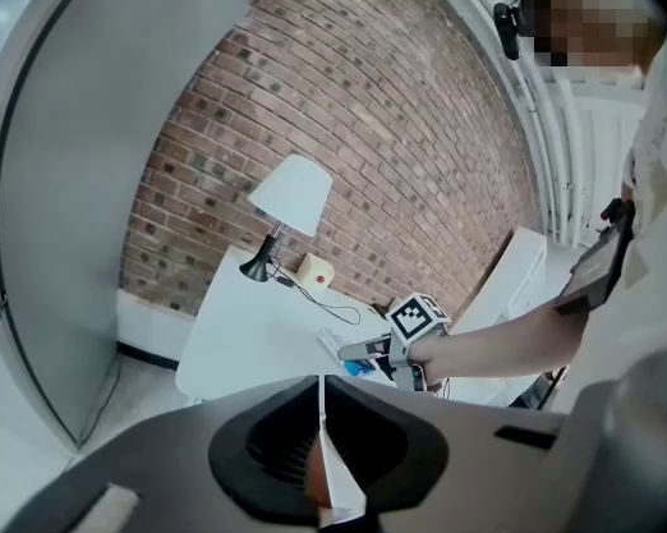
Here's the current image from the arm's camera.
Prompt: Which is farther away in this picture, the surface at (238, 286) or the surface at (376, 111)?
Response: the surface at (376, 111)

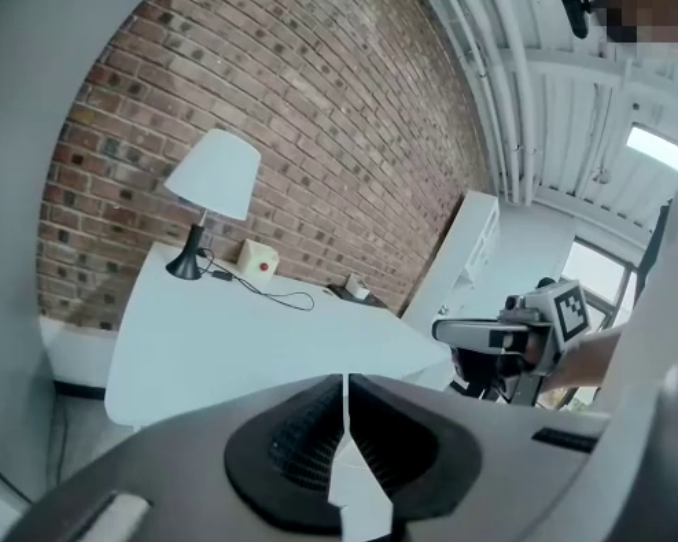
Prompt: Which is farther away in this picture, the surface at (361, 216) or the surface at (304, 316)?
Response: the surface at (361, 216)

